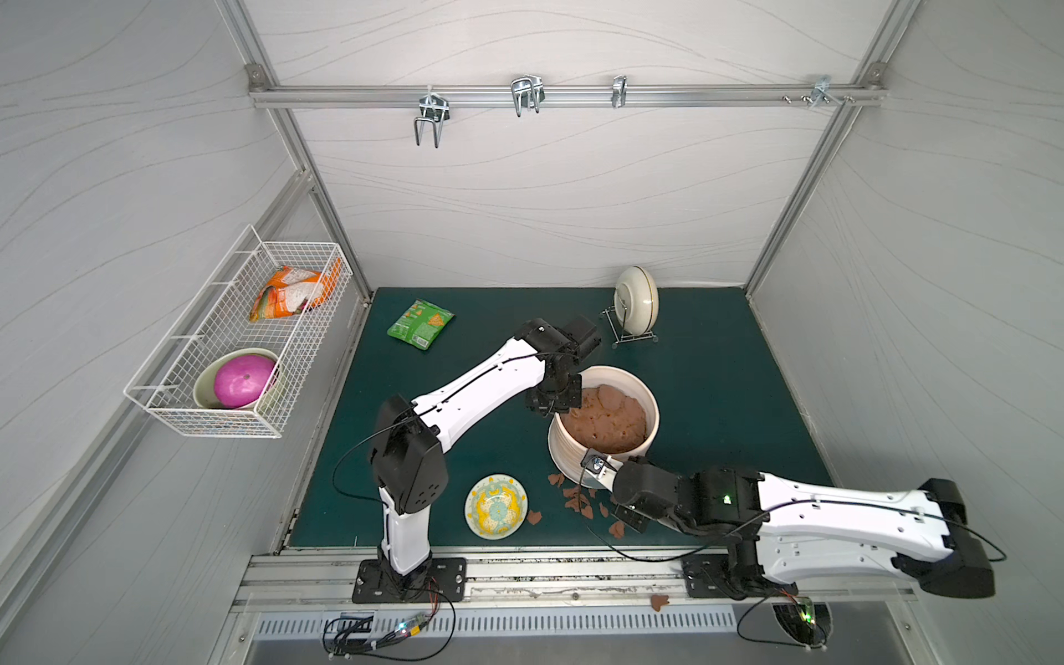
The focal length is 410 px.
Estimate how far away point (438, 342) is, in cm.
111.2
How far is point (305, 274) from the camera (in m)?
0.787
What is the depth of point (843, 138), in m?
0.893
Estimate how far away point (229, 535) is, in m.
0.720
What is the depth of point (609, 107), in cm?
80.9
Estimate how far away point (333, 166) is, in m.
0.964
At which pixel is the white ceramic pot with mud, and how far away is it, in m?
(618, 415), 0.846 m
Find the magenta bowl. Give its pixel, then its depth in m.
(239, 382), 0.579 m
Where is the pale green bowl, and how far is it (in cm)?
(204, 394), 58.4 cm
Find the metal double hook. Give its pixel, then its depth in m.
(434, 107), 0.798 m
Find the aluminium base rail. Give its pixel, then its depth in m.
(833, 579), 0.575 m
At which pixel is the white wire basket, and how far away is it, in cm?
(231, 364), 59.6 cm
